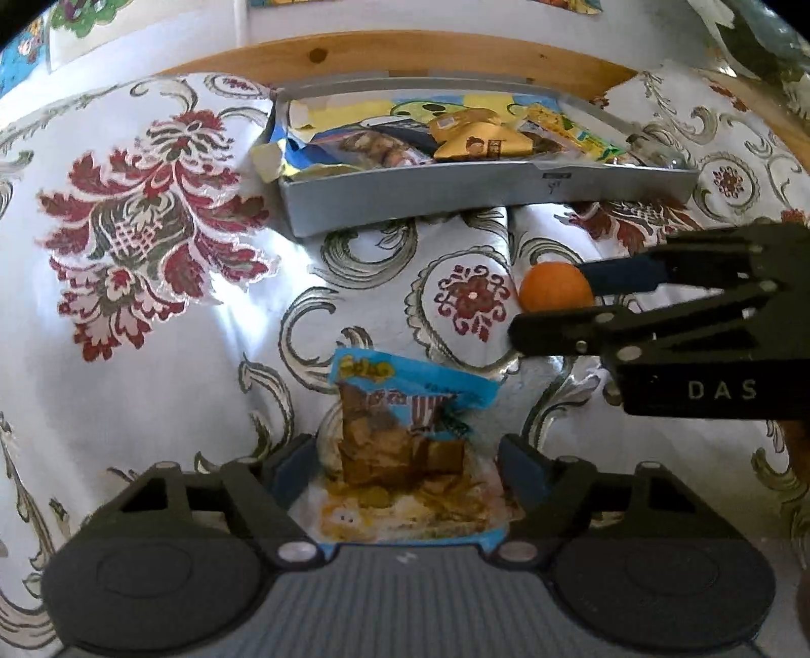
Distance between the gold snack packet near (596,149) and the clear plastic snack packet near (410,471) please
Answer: Approximately 26 cm
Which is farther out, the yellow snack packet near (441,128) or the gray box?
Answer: The yellow snack packet
